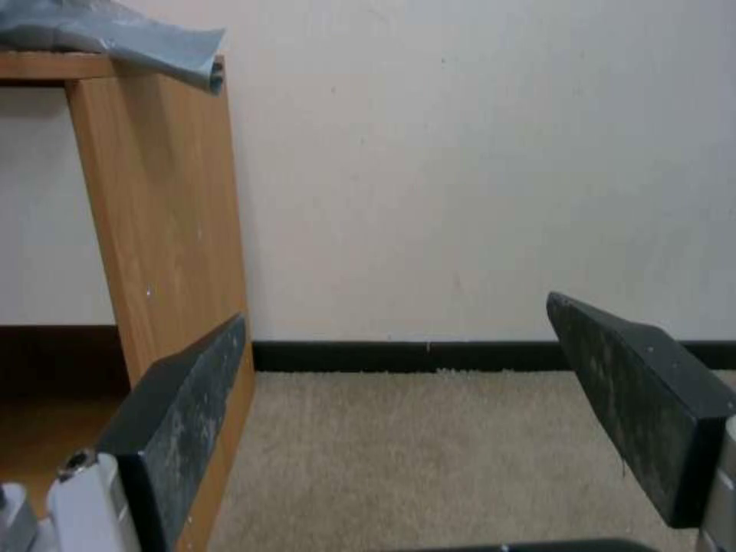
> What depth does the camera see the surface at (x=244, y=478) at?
58.6 cm, roughly.
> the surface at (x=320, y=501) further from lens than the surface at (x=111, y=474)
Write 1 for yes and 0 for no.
1
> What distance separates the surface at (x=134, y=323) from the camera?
Around 33.7 cm.
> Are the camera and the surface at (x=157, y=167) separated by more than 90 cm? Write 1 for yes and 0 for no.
0
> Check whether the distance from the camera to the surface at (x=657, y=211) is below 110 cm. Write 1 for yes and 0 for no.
1
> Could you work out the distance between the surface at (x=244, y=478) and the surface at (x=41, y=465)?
Approximately 26.2 cm.
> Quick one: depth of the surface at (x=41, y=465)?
About 49.6 cm.
